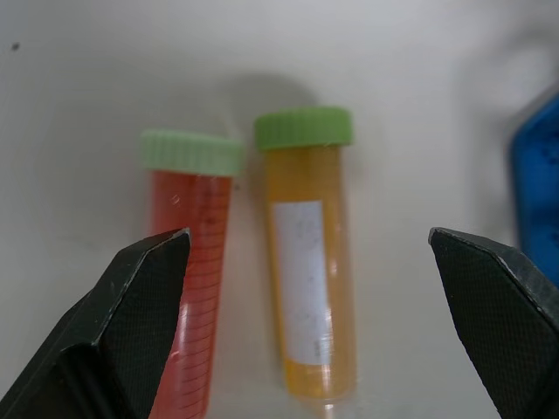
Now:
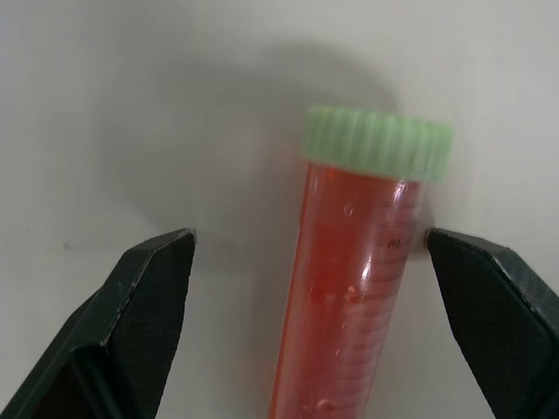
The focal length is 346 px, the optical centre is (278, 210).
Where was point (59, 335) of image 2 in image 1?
on the gripper
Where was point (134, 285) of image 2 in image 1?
on the gripper
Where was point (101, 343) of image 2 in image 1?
on the gripper
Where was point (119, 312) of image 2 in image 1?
on the gripper
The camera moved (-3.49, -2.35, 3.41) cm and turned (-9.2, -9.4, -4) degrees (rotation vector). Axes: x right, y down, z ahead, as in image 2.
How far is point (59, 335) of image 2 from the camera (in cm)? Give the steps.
Same point in image 1: it moves with the camera, so can't triangulate
Depth by eye ~ 5.9 cm
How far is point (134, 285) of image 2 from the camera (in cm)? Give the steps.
Same point in image 1: it moves with the camera, so can't triangulate
Depth by eye ~ 6.4 cm
